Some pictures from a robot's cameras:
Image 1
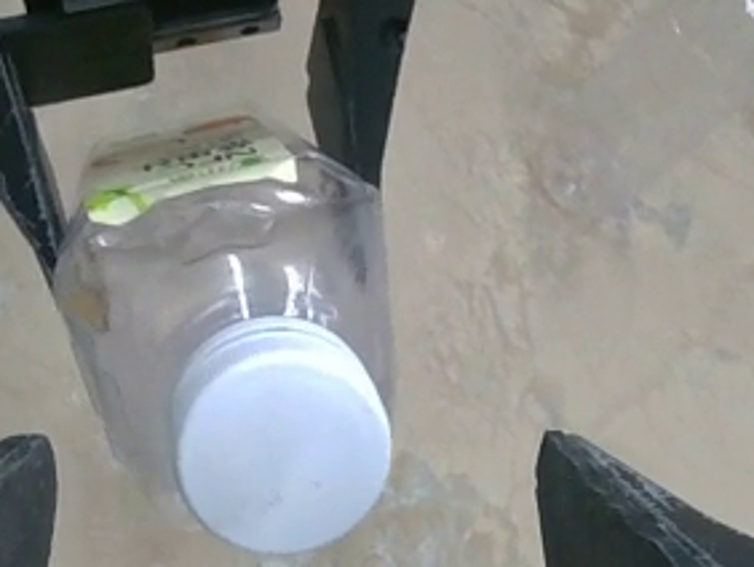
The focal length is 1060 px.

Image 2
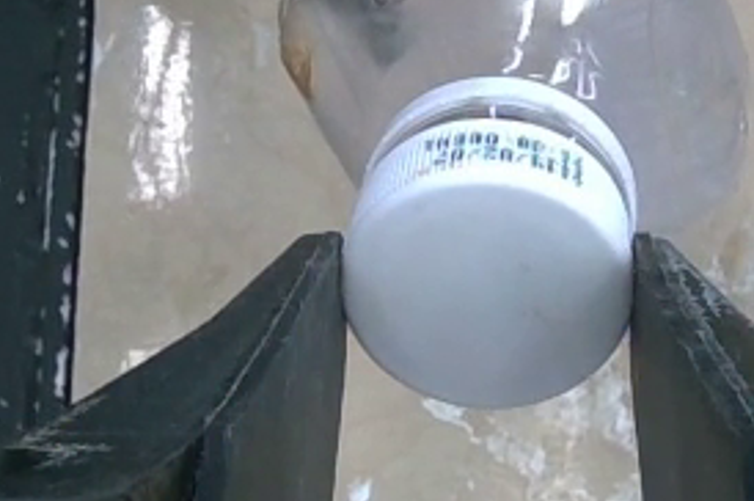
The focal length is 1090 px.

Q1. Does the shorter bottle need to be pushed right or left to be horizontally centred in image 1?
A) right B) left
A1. A

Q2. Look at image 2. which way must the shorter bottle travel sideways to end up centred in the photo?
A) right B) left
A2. B

